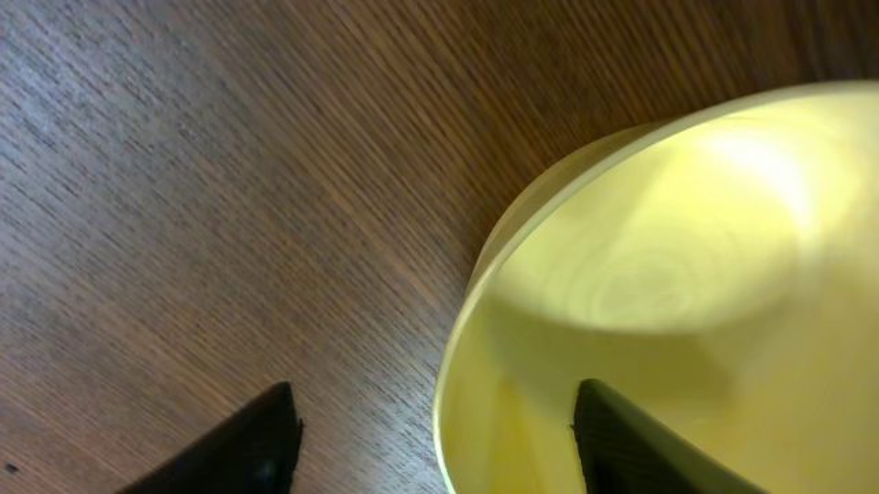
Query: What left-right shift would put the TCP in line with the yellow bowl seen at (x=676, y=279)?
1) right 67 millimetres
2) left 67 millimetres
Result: 1
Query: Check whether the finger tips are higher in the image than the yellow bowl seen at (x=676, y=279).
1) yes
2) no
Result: 2
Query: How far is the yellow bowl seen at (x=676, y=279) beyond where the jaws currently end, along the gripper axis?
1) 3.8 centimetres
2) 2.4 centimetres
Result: 1
